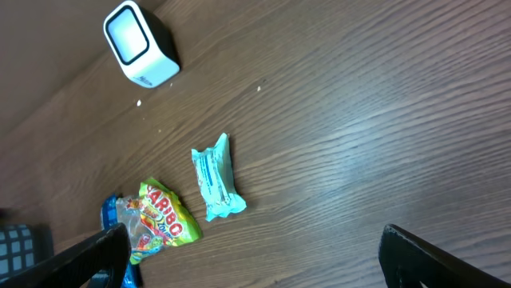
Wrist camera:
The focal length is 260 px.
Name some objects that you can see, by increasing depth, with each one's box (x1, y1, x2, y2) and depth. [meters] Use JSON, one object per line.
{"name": "light blue candy wrapper", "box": [192, 134, 247, 222], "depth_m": 0.379}
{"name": "blue snack wrapper", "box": [101, 195, 140, 288], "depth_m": 0.498}

